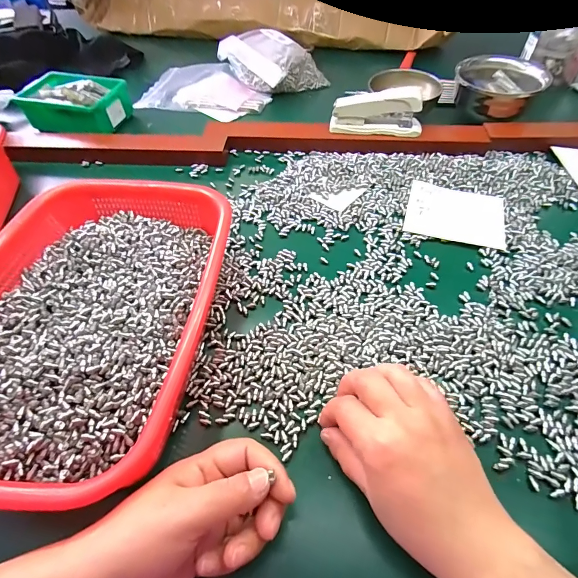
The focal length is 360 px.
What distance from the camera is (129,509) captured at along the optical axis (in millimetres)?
195

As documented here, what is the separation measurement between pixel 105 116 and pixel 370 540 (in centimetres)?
62.8

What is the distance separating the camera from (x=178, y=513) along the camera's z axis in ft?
0.623

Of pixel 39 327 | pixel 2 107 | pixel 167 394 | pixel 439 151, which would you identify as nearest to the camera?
pixel 167 394

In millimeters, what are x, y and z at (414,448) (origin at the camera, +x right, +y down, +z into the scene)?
(73, 93, 207)

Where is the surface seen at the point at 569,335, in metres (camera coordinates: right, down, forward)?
(0.257, 0.042, 0.326)

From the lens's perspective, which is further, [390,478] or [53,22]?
[53,22]

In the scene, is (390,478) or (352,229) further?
(352,229)

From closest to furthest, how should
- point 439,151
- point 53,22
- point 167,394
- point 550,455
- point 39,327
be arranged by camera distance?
1. point 167,394
2. point 550,455
3. point 39,327
4. point 439,151
5. point 53,22

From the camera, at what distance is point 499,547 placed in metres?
0.186

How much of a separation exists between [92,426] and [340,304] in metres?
0.231

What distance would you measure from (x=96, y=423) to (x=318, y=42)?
804mm

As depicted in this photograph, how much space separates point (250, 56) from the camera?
1.999ft

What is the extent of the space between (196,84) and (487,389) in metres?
0.679

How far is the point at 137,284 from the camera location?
329 mm

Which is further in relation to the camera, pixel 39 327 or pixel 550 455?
pixel 39 327

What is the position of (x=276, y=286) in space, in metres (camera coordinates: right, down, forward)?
(-0.013, -0.003, 0.371)

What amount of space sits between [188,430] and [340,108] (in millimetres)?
447

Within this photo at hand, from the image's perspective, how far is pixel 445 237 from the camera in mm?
408

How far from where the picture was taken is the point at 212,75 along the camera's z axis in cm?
66.7

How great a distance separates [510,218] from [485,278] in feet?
0.337

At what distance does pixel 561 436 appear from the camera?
10.73 inches

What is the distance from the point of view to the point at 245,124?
0.565 metres
